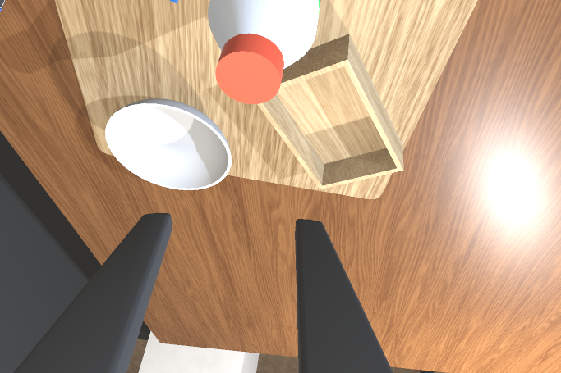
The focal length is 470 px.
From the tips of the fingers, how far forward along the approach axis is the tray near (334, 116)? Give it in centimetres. Approx. 27.9 cm.
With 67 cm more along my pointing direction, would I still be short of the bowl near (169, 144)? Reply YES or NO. NO
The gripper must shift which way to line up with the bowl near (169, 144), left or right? Left.
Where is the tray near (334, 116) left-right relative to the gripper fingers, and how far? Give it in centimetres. Close to 5.8 cm right.
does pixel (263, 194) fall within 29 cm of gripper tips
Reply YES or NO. NO
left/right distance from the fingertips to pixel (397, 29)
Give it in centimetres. Roughly 9.5 cm right.
